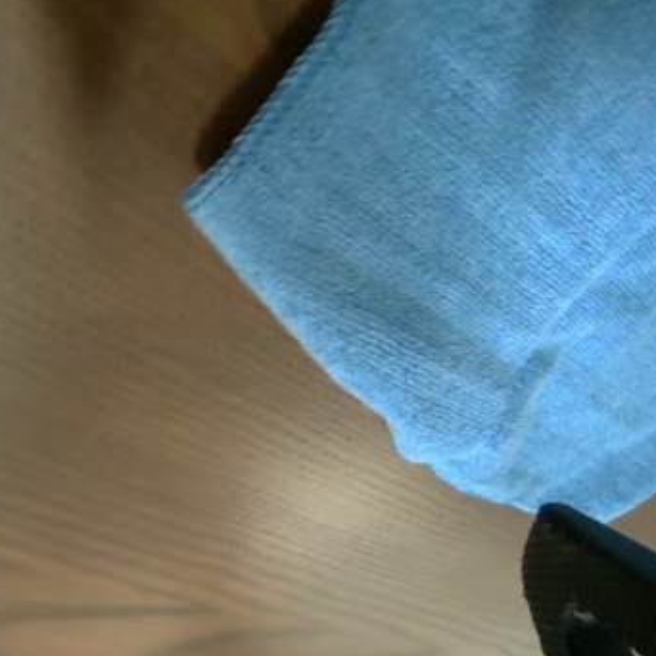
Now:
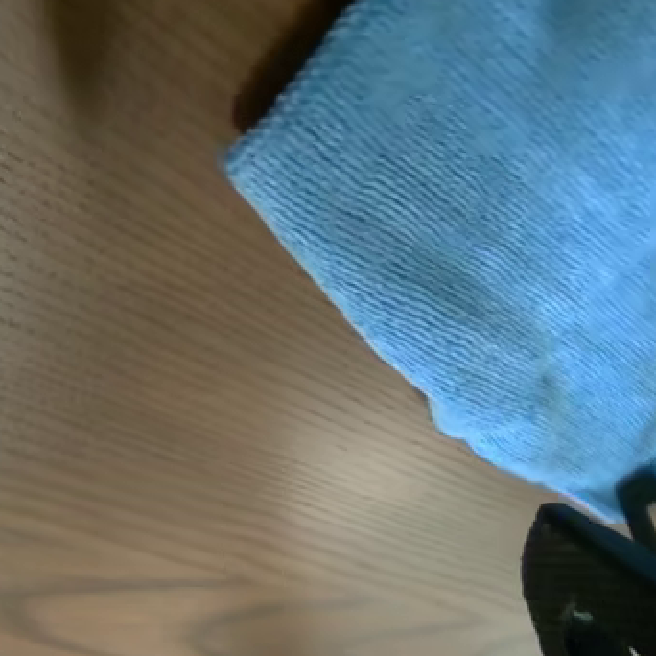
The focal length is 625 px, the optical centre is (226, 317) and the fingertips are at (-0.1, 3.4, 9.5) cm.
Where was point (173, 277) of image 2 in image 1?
[139, 310]
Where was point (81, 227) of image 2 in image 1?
[51, 262]
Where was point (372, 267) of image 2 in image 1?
[327, 296]
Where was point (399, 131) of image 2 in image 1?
[351, 170]
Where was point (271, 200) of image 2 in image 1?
[230, 234]
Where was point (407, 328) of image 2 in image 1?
[364, 356]
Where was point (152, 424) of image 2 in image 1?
[117, 453]
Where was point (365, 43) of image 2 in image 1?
[315, 90]
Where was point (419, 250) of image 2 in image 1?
[373, 281]
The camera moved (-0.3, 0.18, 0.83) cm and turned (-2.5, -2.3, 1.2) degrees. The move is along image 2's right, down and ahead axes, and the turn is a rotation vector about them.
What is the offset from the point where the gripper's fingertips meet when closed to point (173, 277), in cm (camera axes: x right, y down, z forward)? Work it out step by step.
In image 1: (139, 310)
Lens distortion: small
Without the rotation = (139, 310) rotated by (2.5, 2.3, -1.2) degrees = (164, 284)
Disparity in x = 164 - 173 = -9 px, too small to triangulate
Depth by eye ~ 16.3 cm
Right of the camera = (x - centre x) * depth / focal length = (173 - 226) * 16.3 / 625 = -1.4 cm
Down from the camera = (y - centre y) * depth / focal length = (277 - 317) * 16.3 / 625 = -1.0 cm
Offset = (right, down, depth) - fingertips = (-1.4, -1.0, 16.3) - (-0.1, 3.4, 9.5) = (-1.3, -4.4, 6.8) cm
Between the fingers? no
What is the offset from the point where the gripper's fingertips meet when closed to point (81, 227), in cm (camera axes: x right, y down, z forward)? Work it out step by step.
In image 1: (51, 262)
Lens distortion: small, but the parallax is too slight for a reliable depth
Depth by eye ~ 14.8 cm
Right of the camera = (x - centre x) * depth / focal length = (81 - 226) * 14.8 / 625 = -3.4 cm
Down from the camera = (y - centre y) * depth / focal length = (227 - 317) * 14.8 / 625 = -2.1 cm
Offset = (right, down, depth) - fingertips = (-3.4, -2.1, 14.8) - (-0.1, 3.4, 9.5) = (-3.3, -5.5, 5.3) cm
Between the fingers? no
